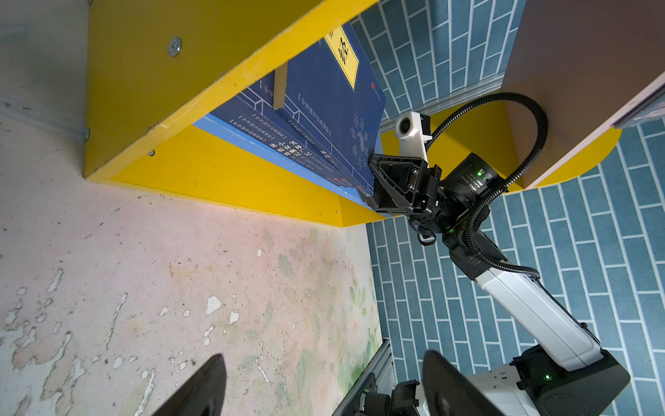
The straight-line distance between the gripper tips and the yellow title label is 0.234 m.
